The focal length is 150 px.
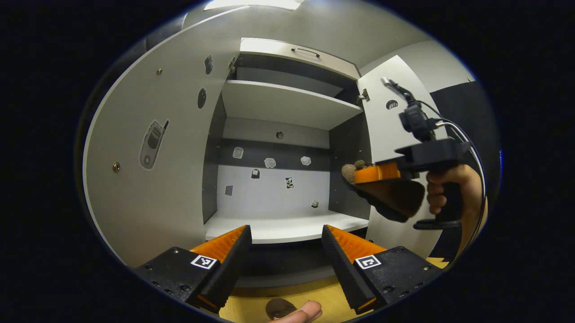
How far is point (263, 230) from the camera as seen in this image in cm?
32.8

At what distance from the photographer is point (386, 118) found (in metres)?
0.328

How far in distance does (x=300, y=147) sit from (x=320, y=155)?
100 millimetres

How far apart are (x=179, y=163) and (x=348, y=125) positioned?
0.555 metres

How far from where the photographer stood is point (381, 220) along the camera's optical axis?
1.024 feet

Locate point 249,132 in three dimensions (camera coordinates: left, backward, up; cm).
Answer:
(15.1, -54.2, 14.2)

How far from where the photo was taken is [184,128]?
0.146 meters

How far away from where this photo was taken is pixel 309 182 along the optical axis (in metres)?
0.591

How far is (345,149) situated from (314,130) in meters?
0.177

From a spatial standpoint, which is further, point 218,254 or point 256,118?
point 256,118

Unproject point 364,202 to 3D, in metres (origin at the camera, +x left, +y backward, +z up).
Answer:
(-0.250, -0.402, -0.145)

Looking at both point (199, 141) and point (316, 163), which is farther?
point (316, 163)

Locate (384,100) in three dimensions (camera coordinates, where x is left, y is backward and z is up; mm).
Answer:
(-296, -324, 218)

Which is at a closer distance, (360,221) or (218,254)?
(218,254)

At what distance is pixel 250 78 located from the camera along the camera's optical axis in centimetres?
47.5

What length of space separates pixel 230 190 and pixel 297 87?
0.556m

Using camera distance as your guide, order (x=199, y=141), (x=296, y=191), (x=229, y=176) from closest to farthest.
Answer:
(x=199, y=141) → (x=229, y=176) → (x=296, y=191)

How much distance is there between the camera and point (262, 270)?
33.3cm

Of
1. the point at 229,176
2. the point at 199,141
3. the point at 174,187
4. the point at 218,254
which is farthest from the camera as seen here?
the point at 229,176

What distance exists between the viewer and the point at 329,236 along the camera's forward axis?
0.121m

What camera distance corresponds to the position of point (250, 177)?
524mm

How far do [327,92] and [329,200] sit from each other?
0.557m
